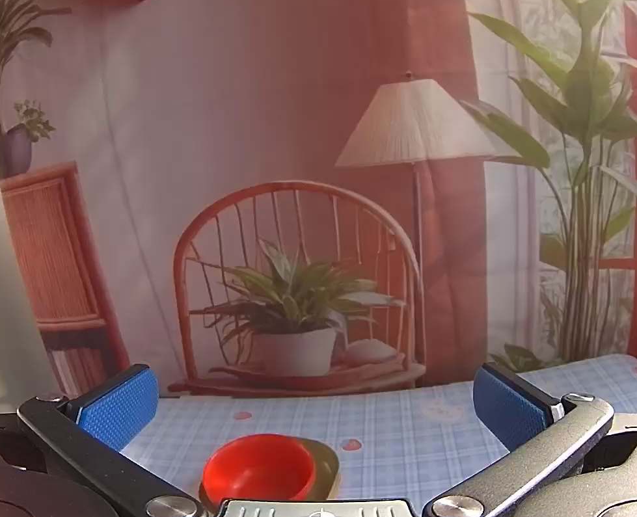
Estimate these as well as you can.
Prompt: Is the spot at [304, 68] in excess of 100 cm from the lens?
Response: no

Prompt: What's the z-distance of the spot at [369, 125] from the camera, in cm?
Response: About 71.7 cm from the camera.

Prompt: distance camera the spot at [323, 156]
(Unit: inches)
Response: Around 29.0 in.

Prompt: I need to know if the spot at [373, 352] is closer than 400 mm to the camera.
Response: no

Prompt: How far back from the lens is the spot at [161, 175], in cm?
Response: It's roughly 76.5 cm from the lens.

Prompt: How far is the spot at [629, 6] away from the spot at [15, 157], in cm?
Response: I get 112.6 cm.

